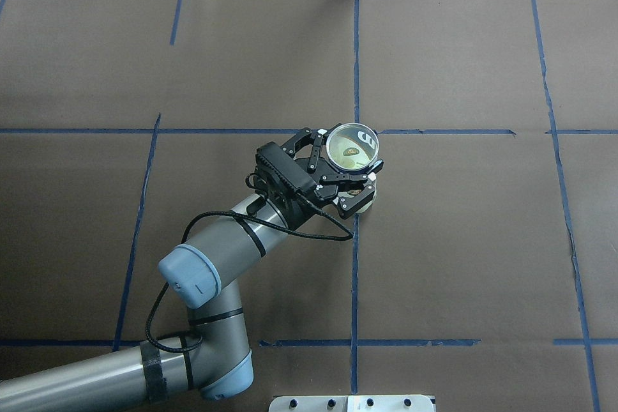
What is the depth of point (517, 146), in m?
0.891
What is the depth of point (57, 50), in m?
0.959
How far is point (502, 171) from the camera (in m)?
0.867
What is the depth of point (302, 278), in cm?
79.3
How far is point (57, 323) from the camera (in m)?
0.761
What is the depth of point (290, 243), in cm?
81.5
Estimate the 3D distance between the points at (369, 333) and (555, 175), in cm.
46.2
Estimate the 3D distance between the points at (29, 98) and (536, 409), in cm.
112.7
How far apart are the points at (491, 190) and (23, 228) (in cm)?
87.3
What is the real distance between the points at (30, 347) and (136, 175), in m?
0.331
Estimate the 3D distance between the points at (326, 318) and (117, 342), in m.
0.352
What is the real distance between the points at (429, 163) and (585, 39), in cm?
46.5
